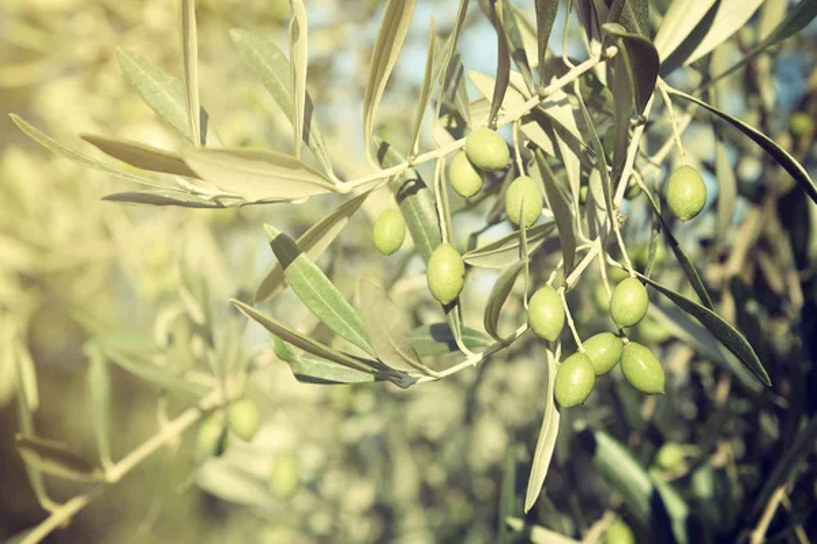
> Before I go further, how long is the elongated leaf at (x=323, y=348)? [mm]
About 64mm
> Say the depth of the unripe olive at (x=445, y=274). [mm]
About 298mm
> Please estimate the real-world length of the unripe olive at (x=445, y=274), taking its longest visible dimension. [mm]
About 19mm
